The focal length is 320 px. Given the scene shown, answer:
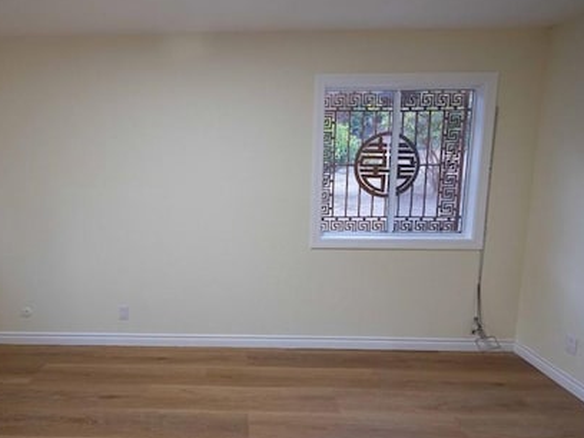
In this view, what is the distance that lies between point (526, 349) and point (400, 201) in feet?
4.68

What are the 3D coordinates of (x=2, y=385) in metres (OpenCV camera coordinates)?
(-1.92, 1.11, 1.86)

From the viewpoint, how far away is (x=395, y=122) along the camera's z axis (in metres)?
2.55

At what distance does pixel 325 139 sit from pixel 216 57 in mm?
992

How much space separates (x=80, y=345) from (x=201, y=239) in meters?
1.33

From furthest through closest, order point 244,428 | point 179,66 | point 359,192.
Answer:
point 359,192 > point 179,66 > point 244,428

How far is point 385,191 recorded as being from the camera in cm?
267

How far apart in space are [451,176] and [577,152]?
67cm

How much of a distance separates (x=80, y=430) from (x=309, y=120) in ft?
7.85

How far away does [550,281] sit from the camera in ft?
8.60

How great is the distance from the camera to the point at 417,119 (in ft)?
8.52

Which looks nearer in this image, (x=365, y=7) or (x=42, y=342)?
(x=365, y=7)

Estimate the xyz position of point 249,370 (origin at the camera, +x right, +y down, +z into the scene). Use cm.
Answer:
(-33, 107, 234)

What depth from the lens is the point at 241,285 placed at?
8.33ft

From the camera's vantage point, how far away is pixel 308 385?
2246 mm

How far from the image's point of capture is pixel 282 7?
1852 millimetres

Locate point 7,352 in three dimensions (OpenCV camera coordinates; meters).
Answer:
(-2.22, 1.05, 2.19)

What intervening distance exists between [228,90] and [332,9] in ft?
2.72

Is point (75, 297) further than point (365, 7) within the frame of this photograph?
Yes

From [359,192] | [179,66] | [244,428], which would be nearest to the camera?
[244,428]

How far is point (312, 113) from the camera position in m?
2.39

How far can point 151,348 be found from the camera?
2476 millimetres

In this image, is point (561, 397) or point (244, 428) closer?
point (244, 428)
